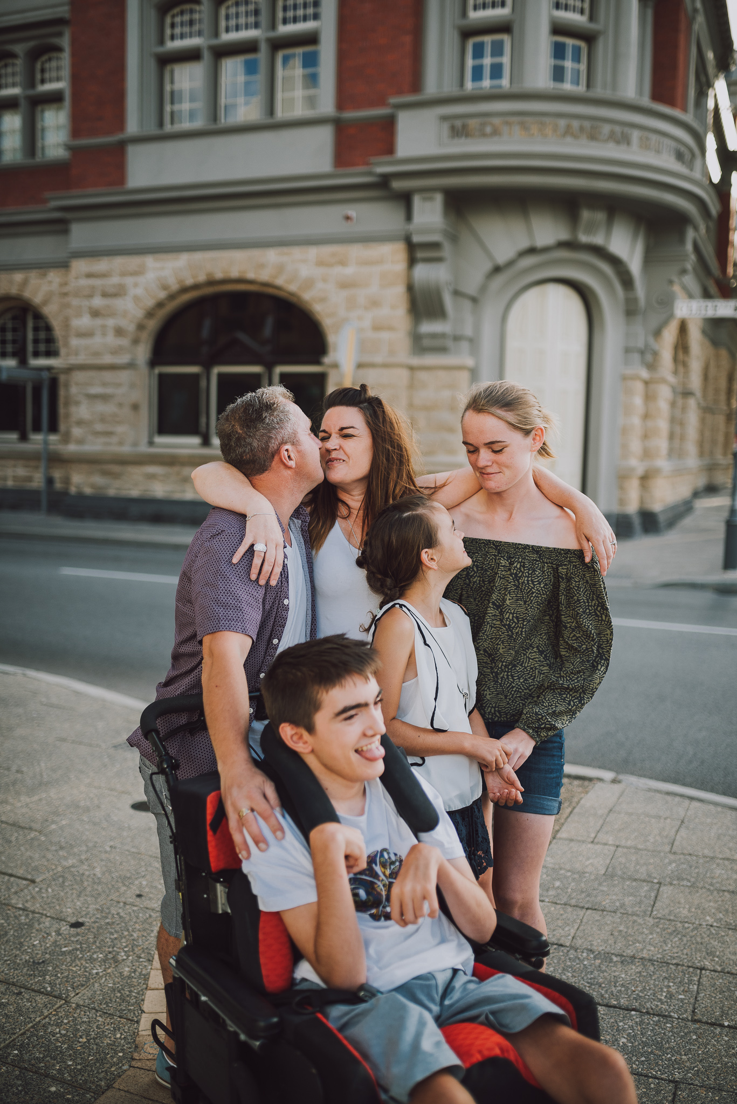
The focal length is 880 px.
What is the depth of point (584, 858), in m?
3.889
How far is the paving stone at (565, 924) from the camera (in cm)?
336.1
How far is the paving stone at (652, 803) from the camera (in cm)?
448.8
